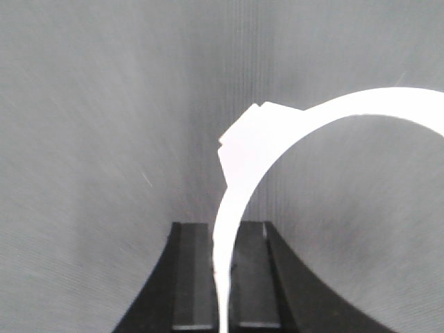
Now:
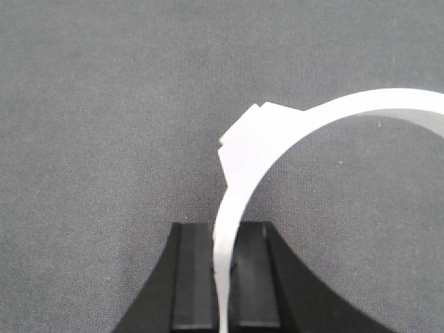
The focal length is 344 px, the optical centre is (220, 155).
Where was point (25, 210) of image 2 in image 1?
out of view
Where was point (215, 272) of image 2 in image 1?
moved
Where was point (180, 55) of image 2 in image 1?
out of view
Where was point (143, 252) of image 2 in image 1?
[70, 239]
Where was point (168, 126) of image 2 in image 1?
[101, 30]
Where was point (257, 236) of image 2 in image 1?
on the gripper
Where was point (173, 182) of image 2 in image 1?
[113, 125]
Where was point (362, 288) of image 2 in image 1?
[410, 288]
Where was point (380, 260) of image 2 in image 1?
[441, 244]
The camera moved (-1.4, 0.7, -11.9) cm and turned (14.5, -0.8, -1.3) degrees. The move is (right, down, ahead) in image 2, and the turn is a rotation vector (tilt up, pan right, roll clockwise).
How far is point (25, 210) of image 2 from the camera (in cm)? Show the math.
In image 1: out of view, so can't triangulate
Estimated depth ~ 30.6 cm
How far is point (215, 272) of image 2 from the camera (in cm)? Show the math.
In image 1: it moved, so can't triangulate
Estimated depth ~ 9.6 cm
